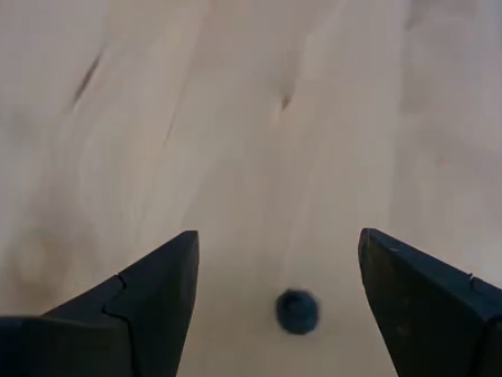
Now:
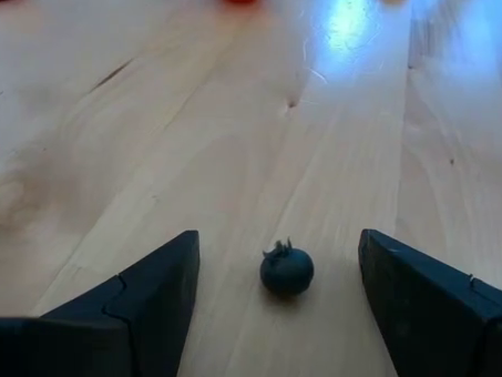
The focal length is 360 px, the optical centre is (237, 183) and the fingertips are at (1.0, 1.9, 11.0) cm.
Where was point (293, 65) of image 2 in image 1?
[282, 44]
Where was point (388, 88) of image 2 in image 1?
[384, 61]
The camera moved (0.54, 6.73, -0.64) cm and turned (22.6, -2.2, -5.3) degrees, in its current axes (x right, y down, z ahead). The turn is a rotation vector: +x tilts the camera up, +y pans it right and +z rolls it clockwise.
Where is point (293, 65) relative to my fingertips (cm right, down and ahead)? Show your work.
Match in image 1: (282, 44)
Lens distortion: small
With the camera's turn undone = (282, 44) rotated by (-22.6, 2.2, 5.3) degrees = (298, 197)
Disparity in y = 197 − 65 = 132 px
Pixels from centre = 197 − 183 = 14 px
Depth = (focal length × move down − pixels from centre × move ahead) / disparity = (360 × 6.73 − 14 × (-0.64)) / 132 = (2422.8 − (-8.96)) / 132 = 2431.76 / 132 = 18.4 cm
Right of the camera = (x − centre x) × depth / focal length = (293 − 237) × 18.4 / 360 = 2.9 cm
Down from the camera = (y − centre y) × depth / focal length = (65 − 183) × 18.4 / 360 = -6.0 cm
Offset = (right, down, depth) − fingertips = (2.9, -6.0, 18.4) − (1.0, 1.9, 11.0) = (1.9, -7.9, 7.4) cm
If I closed now, would that point be between the fingertips? no
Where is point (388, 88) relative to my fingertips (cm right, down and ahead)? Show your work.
Match in image 1: (384, 61)
Lens distortion: small
With the camera's turn undone = (384, 61) rotated by (-22.6, 2.2, 5.3) degrees = (397, 221)
Disparity in y = 221 − 88 = 133 px
Pixels from centre = 221 − 183 = 38 px
Depth = (focal length × move down − pixels from centre × move ahead) / disparity = (360 × 6.73 − 38 × (-0.64)) / 133 = (2422.8 − (-24.32)) / 133 = 2447.12 / 133 = 18.4 cm
Right of the camera = (x − centre x) × depth / focal length = (388 − 237) × 18.4 / 360 = 7.7 cm
Down from the camera = (y − centre y) × depth / focal length = (88 − 183) × 18.4 / 360 = -4.9 cm
Offset = (right, down, depth) − fingertips = (7.7, -4.9, 18.4) − (1.0, 1.9, 11.0) = (6.7, -6.8, 7.4) cm
If I closed now, would that point be between the fingertips? no
